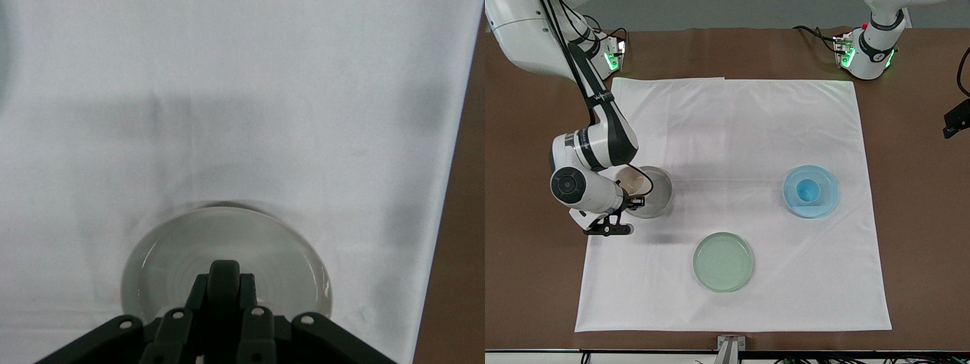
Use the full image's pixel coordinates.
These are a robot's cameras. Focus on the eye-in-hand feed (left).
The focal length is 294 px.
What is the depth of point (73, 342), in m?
0.100
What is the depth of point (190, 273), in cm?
26.0
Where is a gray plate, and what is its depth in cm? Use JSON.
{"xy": [167, 257], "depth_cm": 25.3}
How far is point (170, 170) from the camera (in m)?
0.241
